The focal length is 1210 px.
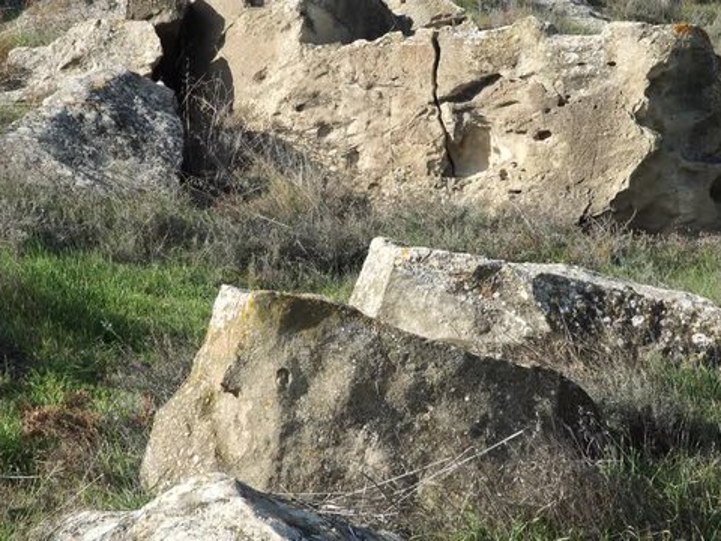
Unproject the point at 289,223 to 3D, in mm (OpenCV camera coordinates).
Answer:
(-540, -358, 9173)

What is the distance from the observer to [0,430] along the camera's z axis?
5.12m

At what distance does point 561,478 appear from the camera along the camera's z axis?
3.94 meters

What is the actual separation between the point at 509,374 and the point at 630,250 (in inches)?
198

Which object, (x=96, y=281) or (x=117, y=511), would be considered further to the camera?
(x=96, y=281)

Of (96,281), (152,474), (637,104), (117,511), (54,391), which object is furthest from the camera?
(637,104)

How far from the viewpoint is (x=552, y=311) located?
19.0 ft

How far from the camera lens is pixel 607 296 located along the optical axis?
19.6 ft

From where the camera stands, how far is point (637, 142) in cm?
981

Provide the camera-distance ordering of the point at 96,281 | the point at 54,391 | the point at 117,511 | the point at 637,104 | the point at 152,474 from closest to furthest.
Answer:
the point at 117,511 < the point at 152,474 < the point at 54,391 < the point at 96,281 < the point at 637,104

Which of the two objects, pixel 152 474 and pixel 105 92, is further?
pixel 105 92

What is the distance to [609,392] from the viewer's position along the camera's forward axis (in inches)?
198

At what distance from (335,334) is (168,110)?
6.66 metres

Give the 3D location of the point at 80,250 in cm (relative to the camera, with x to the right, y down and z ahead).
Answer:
(-184, -13, 799)

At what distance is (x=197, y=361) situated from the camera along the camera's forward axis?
4.63 metres

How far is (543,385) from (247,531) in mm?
1728

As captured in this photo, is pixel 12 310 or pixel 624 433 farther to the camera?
pixel 12 310

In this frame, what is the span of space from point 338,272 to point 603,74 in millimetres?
3154

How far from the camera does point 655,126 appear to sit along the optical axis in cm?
999

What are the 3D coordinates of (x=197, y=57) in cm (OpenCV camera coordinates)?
(-162, -212, 1208)

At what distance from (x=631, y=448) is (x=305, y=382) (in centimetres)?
123

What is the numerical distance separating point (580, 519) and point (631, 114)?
6.50 meters

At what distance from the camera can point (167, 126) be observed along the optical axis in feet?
33.6
